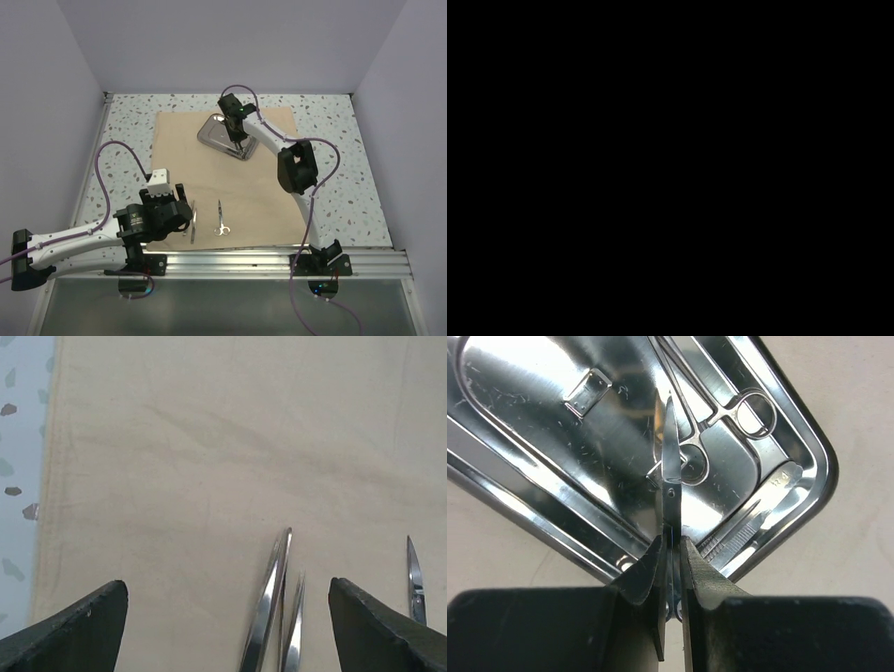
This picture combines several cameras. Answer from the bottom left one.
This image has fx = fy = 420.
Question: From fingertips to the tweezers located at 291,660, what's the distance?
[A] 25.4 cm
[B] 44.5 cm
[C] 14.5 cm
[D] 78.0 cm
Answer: [C] 14.5 cm

